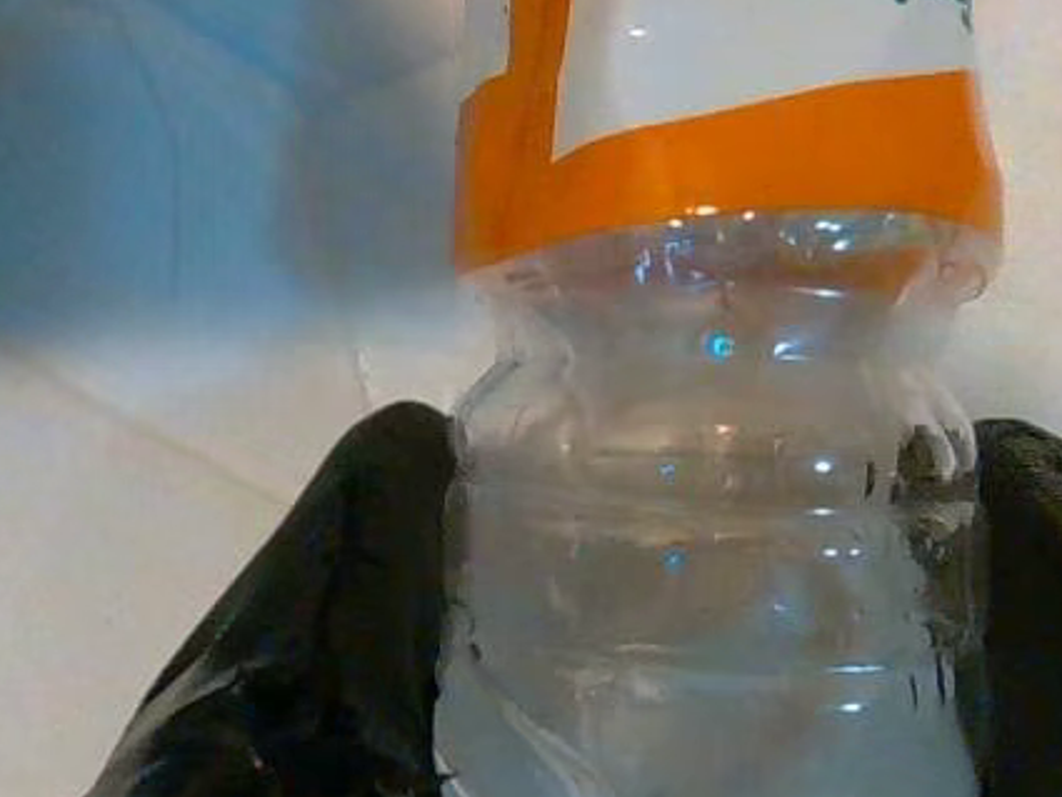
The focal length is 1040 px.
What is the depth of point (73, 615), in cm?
11.8
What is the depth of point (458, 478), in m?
0.090
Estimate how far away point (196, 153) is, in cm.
12.3
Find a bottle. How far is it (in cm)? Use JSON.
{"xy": [710, 695], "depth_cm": 8.0}
